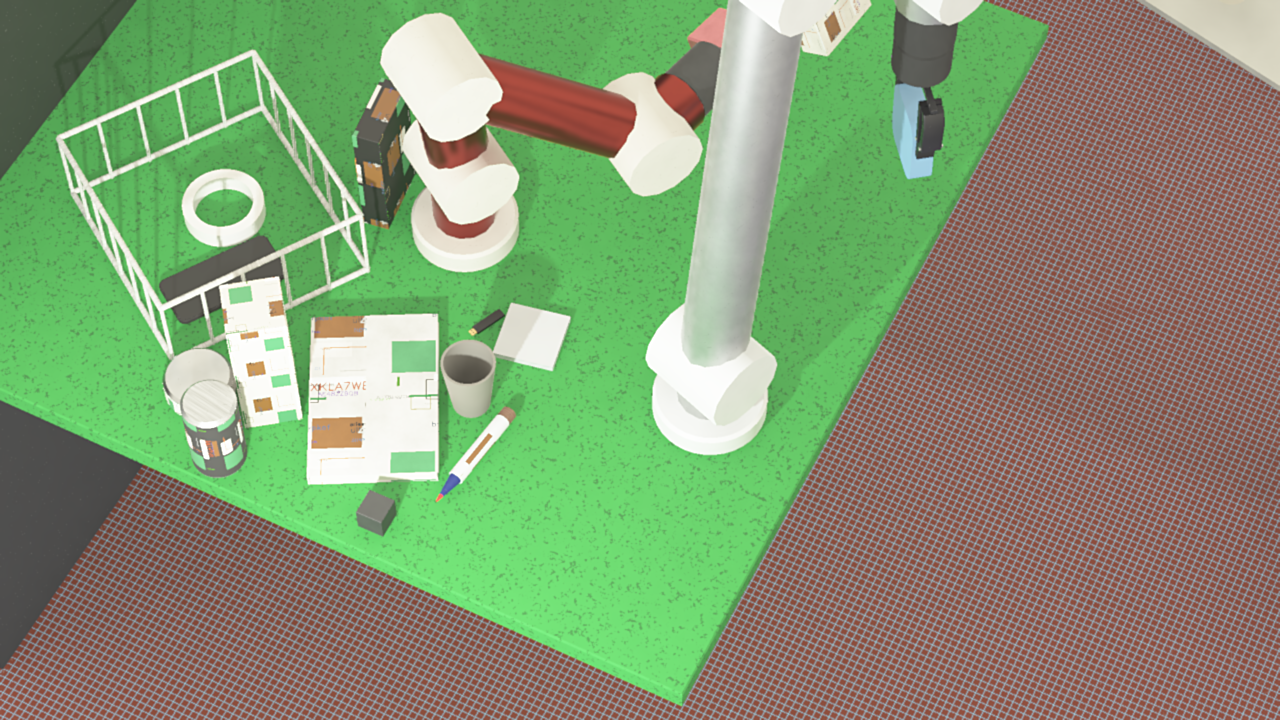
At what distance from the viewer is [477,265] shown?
3759 mm

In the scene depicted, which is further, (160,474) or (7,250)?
(160,474)

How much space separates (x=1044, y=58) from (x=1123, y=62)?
131 mm

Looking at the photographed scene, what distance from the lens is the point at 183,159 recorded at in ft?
12.679

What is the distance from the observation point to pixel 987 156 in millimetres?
4955

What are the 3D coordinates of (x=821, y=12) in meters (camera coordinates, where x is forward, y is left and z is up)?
(3.063, -0.183, 0.350)

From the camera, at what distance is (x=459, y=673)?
4.445 metres

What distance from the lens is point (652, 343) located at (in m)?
3.560

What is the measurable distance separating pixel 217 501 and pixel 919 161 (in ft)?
4.904

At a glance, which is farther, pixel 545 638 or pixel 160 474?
pixel 160 474

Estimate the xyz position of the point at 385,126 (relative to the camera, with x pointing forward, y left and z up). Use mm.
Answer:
(3667, 307, 281)

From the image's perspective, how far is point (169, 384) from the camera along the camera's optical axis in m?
3.640

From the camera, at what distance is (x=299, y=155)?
386.8 cm

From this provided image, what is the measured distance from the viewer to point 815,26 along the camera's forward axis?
149.18 inches

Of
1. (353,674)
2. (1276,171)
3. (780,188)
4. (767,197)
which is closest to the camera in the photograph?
(767,197)

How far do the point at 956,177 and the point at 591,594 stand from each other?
2.469 feet

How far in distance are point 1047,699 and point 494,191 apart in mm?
1281

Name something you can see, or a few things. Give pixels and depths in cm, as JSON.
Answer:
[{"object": "can", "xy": [213, 428], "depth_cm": 351.3}]
